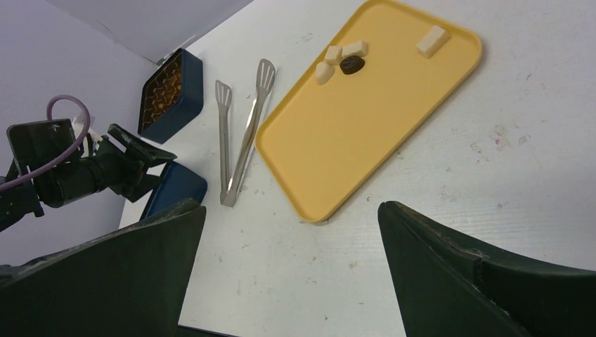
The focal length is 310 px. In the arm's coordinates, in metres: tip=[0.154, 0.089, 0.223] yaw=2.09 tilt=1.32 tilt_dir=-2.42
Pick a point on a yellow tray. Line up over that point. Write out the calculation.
Yellow tray: pixel (338, 124)
Spot straight below the gripper: (424, 250)
Gap right in the picture ~ -0.093 m
Gap up in the picture ~ 0.182 m
Picture right, in the arm's axes = (cos(yaw), sin(yaw)) = (cos(2.09), sin(2.09)) = (-0.496, 0.868)
Picture up, in the arm's axes = (-sin(yaw), cos(yaw)) = (-0.868, -0.496)
Move = gap right * picture right + gap up * picture up = -0.093 * (-0.496, 0.868) + 0.182 * (-0.868, -0.496) = (-0.112, -0.171) m
Target = tip + move = (0.154, 0.089) + (-0.112, -0.171) = (0.042, -0.082) m
Distance to move = sqrt((-0.112)**2 + (-0.171)**2) = 0.204 m
Lined up before the move (within 0.02 m)? 0.204 >= 0.02, so no
